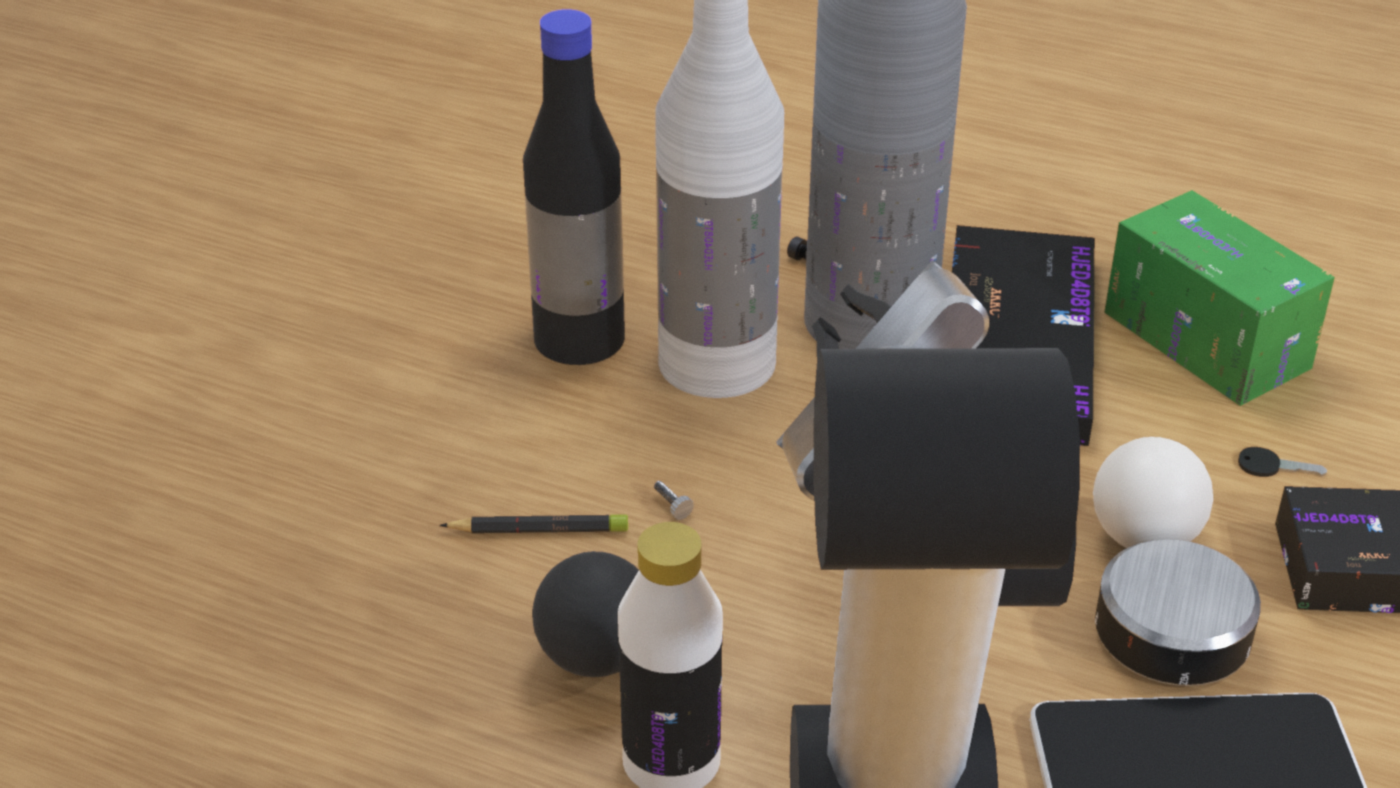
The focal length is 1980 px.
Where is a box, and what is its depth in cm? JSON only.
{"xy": [1217, 296], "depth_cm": 122.8}
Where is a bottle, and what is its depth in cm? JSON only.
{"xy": [670, 664], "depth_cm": 94.3}
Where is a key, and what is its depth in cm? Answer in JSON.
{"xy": [1272, 463], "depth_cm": 120.0}
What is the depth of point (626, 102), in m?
1.54
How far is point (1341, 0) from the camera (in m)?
1.67
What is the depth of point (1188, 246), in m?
1.26
